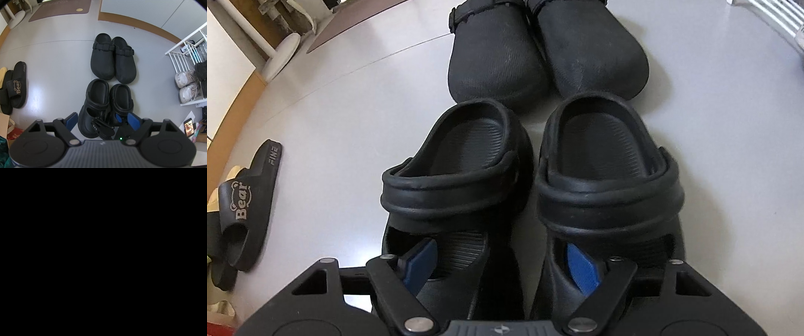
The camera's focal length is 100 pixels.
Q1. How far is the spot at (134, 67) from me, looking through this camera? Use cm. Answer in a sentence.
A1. The spot at (134, 67) lies at roughly 45.3 centimeters from the camera.

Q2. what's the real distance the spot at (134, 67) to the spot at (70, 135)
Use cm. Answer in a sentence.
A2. Between the spot at (134, 67) and the spot at (70, 135), the distance is 45.3 centimeters.

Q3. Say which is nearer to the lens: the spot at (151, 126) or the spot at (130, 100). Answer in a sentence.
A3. Looking at the spot at (151, 126) and the spot at (130, 100), the camera sits closer to the spot at (151, 126).

